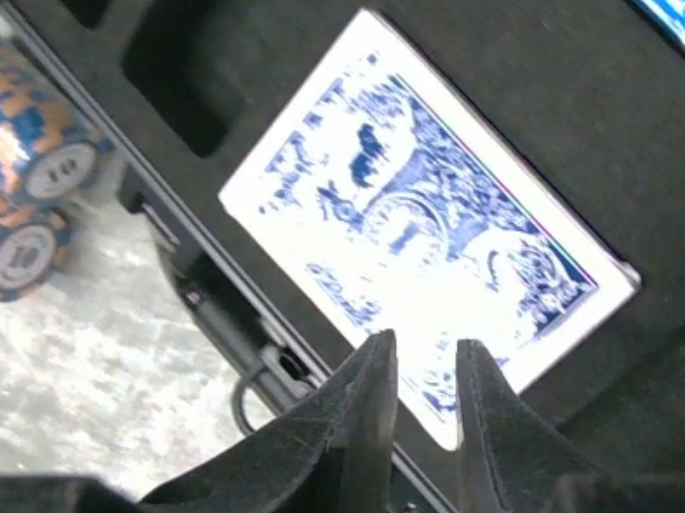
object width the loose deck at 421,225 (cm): 9.0
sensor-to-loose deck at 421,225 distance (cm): 18.1
